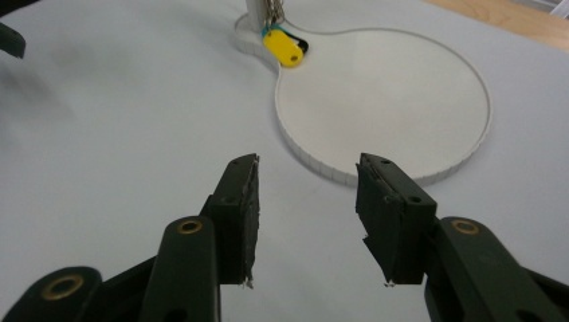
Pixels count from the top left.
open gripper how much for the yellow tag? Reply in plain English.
The true width of the yellow tag is 2.3 centimetres.

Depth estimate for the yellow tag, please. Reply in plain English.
The yellow tag appears at a camera distance of 27.1 centimetres.

